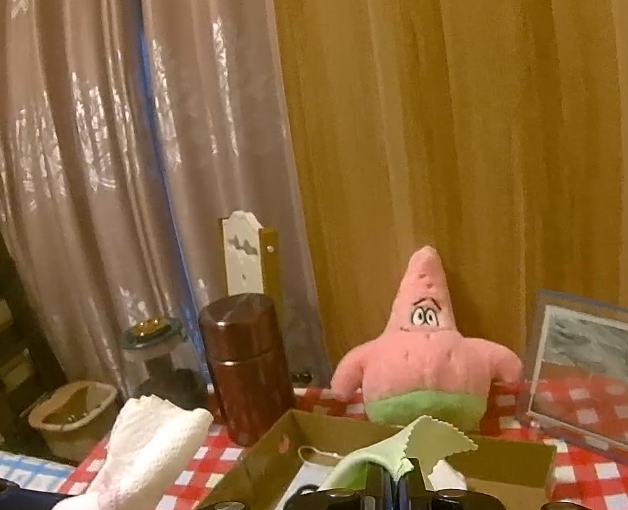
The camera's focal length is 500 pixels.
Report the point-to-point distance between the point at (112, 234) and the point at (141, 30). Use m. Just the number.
0.76
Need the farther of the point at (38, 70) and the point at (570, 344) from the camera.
point at (38, 70)
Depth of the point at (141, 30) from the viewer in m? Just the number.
1.62
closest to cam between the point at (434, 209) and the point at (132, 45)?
point at (434, 209)
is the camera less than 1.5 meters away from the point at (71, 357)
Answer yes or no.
no
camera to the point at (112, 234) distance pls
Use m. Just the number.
1.85
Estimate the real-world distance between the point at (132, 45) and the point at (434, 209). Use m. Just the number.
1.43
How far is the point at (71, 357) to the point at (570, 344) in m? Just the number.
2.23
